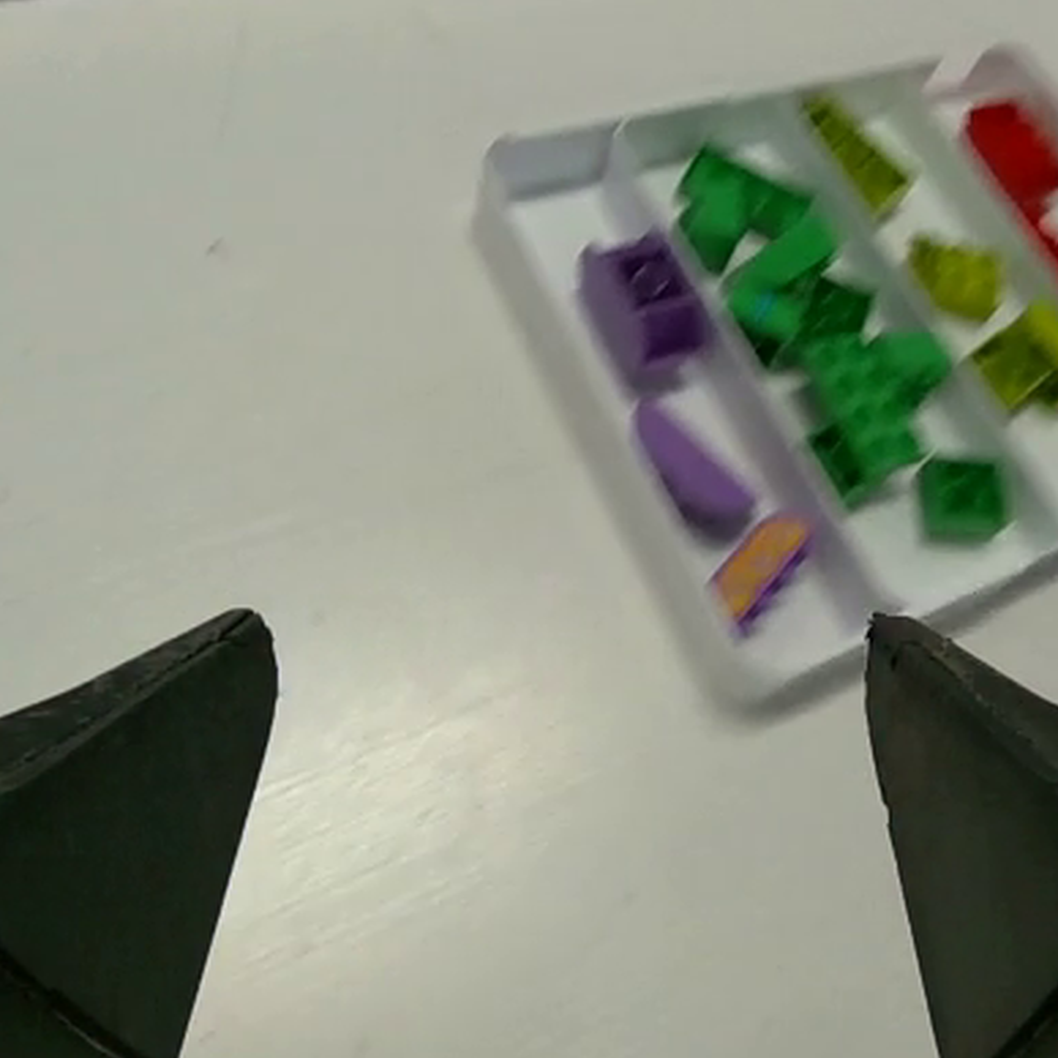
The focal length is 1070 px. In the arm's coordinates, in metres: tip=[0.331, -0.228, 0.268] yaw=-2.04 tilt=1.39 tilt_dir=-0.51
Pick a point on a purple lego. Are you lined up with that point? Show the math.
Purple lego: pixel (644, 309)
Spot straight below the gripper: (430, 911)
Error right in the image ≈ 0.065 m
Error up in the image ≈ 0.232 m
Image right, in the arm's axes = (cos(yaw), sin(yaw)) = (cos(-2.04), sin(-2.04)) = (-0.452, -0.892)
Image up, in the arm's axes = (-sin(yaw), cos(yaw)) = (0.892, -0.452)
Move = error right * image right + error up * image up = 0.065 * (-0.452, -0.892) + 0.232 * (0.892, -0.452) = (0.178, -0.163) m
New position = tip + move = (0.331, -0.228) + (0.178, -0.163) = (0.509, -0.391) m
Distance to move = sqrt(0.178^2 + (-0.163)^2) = 0.241 m
Lined up (within 0.02 m)? 0.241 >= 0.02, so no
